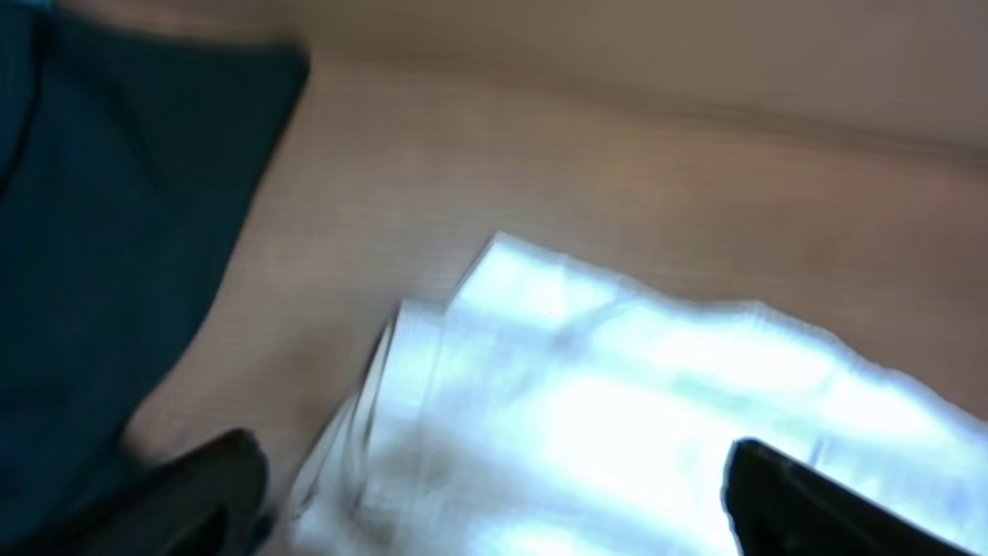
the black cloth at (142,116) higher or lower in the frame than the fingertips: higher
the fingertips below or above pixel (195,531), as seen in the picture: above
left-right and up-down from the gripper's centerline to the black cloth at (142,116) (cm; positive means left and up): (21, 3)
